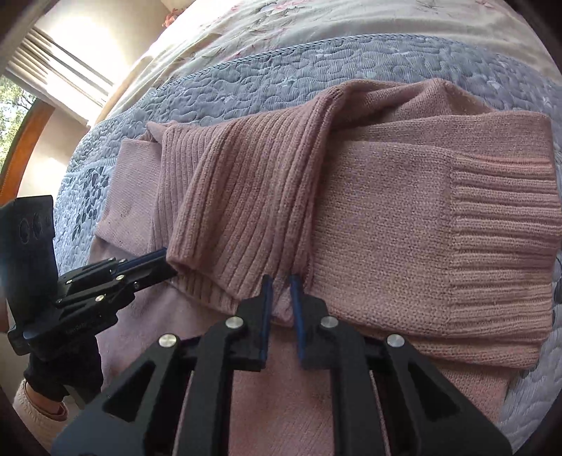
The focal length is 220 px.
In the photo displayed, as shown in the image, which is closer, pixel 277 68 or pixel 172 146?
pixel 172 146

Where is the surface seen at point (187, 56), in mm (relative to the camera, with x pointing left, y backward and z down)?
(204, -315, -375)

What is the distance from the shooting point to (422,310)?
0.258 ft

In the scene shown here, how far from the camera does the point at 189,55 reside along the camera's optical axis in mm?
317

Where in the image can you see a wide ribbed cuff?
(502, 228)

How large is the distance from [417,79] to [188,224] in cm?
22.2

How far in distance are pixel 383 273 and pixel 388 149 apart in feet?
0.232

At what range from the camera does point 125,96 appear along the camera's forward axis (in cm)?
41.6

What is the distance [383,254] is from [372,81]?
130 mm

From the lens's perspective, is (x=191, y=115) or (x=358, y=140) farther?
(x=191, y=115)

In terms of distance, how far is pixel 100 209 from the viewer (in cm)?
26.7

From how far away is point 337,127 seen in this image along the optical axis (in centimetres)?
12.8

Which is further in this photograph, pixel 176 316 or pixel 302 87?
pixel 302 87

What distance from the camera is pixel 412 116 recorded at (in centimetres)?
11.0

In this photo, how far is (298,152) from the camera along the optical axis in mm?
114

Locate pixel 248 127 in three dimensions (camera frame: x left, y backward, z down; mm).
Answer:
(23, -137, -72)

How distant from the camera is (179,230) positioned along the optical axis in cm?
13.0

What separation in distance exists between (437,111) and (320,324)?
146mm
